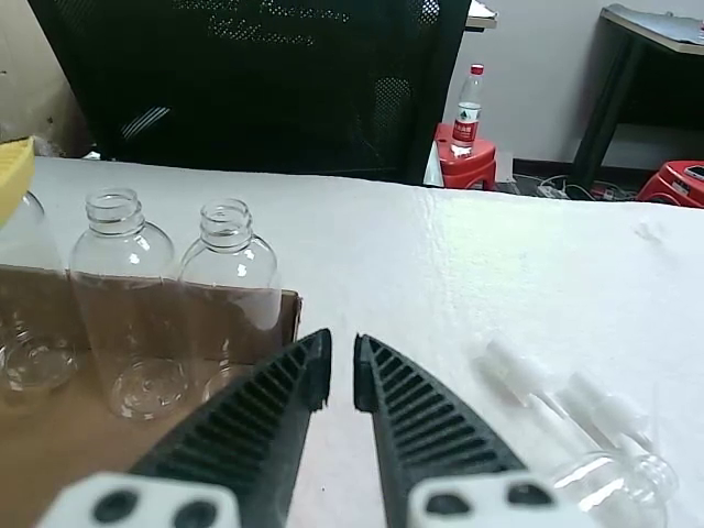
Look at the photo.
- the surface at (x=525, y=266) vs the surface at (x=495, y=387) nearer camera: The surface at (x=495, y=387).
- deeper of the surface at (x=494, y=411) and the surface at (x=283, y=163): The surface at (x=283, y=163).
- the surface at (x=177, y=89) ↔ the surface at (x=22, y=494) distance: 47.9 cm.
